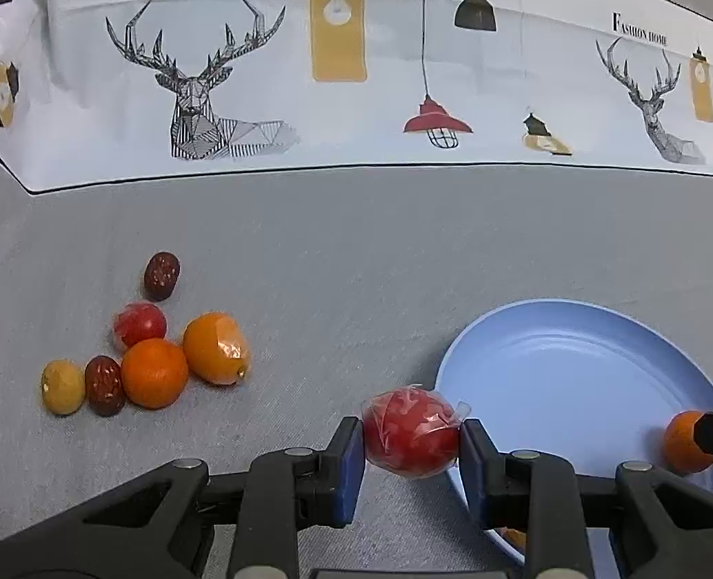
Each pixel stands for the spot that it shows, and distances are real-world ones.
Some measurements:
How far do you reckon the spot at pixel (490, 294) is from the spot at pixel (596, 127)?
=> Best guess: 39.8 cm.
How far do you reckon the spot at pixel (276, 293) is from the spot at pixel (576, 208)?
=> Best guess: 31.3 cm.
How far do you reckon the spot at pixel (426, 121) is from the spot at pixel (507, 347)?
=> Best guess: 31.6 cm.
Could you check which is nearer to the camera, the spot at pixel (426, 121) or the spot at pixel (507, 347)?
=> It's the spot at pixel (507, 347).
